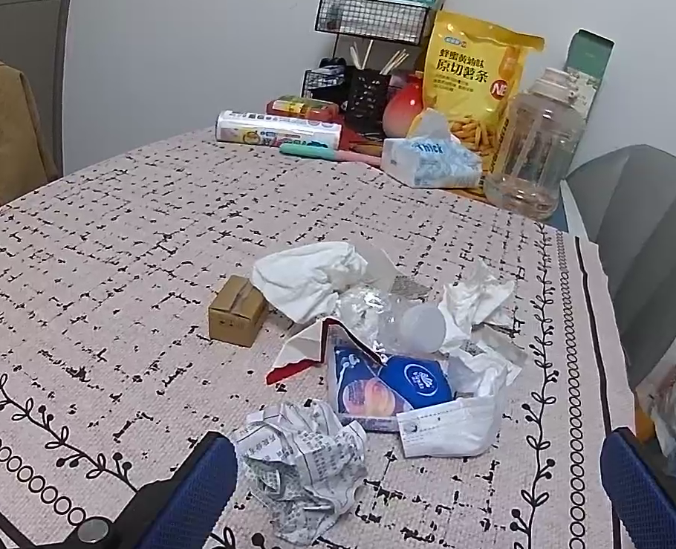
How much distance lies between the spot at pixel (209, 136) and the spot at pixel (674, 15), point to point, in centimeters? 105.6 centimeters
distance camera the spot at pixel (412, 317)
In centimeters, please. 29.4 centimeters
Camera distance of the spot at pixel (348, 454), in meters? 0.188 meters
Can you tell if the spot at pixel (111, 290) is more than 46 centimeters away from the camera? No
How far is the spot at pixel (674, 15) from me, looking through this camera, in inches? 28.9 inches
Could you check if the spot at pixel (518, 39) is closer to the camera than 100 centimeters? Yes
